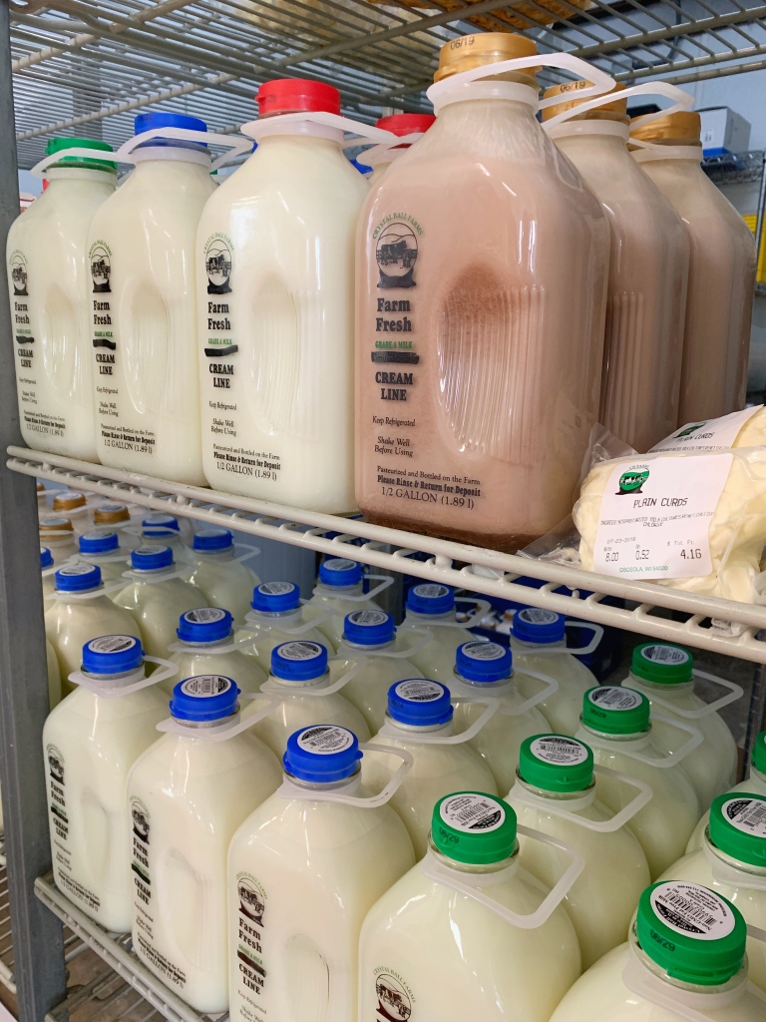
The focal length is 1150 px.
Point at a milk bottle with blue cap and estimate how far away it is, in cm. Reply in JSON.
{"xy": [152, 305], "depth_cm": 73.6}
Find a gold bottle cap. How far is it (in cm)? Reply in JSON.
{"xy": [484, 53], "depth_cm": 57.0}
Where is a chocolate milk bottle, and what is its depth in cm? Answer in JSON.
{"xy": [479, 314], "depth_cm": 56.7}
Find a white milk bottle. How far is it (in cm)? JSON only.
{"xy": [280, 305], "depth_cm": 65.5}
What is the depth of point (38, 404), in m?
0.844
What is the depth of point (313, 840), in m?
0.655
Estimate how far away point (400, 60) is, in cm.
91.1
